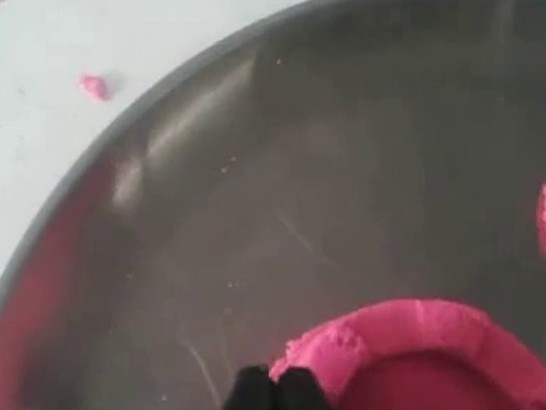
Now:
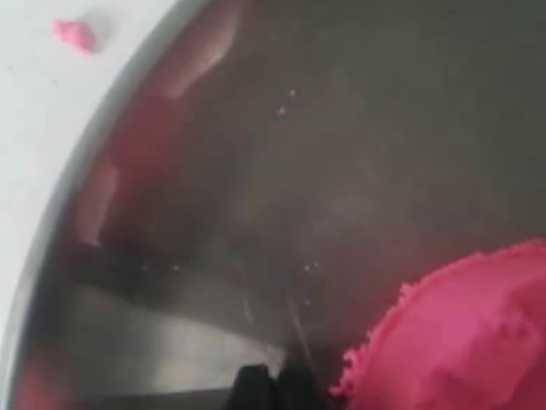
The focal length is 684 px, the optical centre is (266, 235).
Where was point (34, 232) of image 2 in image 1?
[37, 217]
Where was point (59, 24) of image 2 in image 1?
[84, 77]
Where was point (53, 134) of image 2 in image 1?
[65, 150]
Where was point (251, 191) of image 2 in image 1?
[206, 204]
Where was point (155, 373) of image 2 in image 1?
[112, 331]
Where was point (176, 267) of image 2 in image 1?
[141, 253]
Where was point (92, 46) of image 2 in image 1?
[104, 96]
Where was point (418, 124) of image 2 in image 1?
[334, 170]
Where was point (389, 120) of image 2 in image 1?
[313, 165]
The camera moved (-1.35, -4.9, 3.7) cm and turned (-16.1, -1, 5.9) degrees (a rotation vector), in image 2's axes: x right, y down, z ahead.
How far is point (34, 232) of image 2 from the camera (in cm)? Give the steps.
Match in image 1: (37, 217)
Lens distortion: small
Corrected for the turn = (37, 217) rotated by (16.1, 1, -5.9) degrees = (30, 44)
Disparity in y = 44 - 232 = -188 px
Pixels from centre = 44 - 235 = -191 px
Depth = (focal length · move down - pixels from centre · move ahead) / disparity = (684 · (-4.9) - (-191) · 3.7) / (-188) = (-3351.6 - (-706.7)) / (-188) = -2644.9 / (-188) = 14.1 cm
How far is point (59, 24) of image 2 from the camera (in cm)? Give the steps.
Match in image 1: (84, 77)
Lens distortion: small
Corrected for the turn = (84, 77) rotated by (16.1, 1, -5.9) degrees = (50, -122)
Disparity in y = -122 - 24 = -146 px
Pixels from centre = -122 - 235 = -357 px
Depth = (focal length · move down - pixels from centre · move ahead) / disparity = (684 · (-4.9) - (-357) · 3.7) / (-146) = (-3351.6 - (-1320.9)) / (-146) = -2030.7 / (-146) = 13.9 cm
